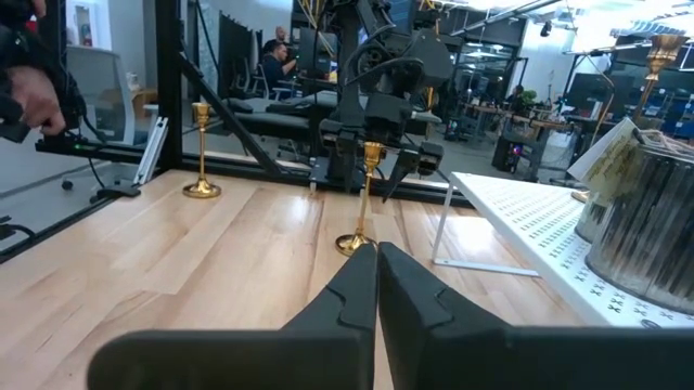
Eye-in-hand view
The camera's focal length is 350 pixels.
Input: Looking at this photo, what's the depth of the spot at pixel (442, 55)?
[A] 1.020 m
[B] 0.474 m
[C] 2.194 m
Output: B
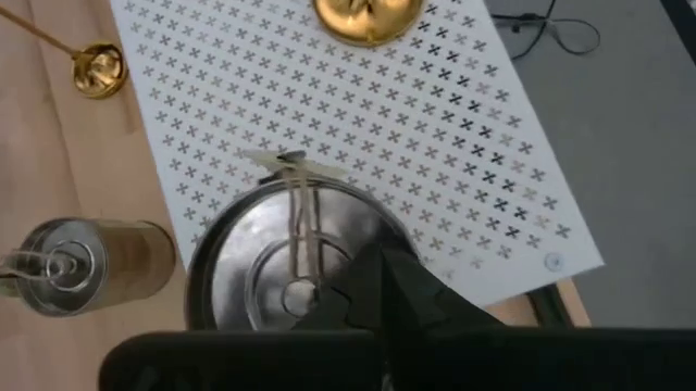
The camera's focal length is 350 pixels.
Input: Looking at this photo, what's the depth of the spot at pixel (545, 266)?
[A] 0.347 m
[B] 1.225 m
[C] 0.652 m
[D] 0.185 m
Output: D
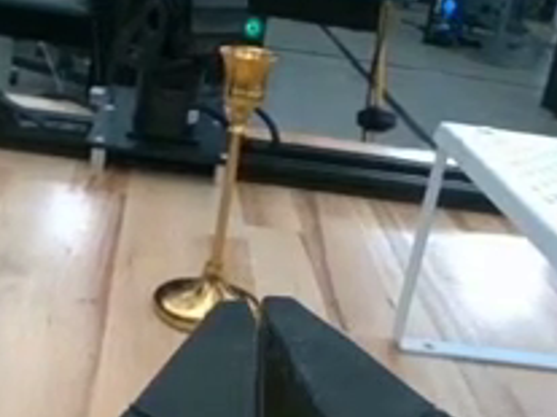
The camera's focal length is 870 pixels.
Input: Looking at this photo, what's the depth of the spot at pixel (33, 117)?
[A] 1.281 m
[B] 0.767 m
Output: B
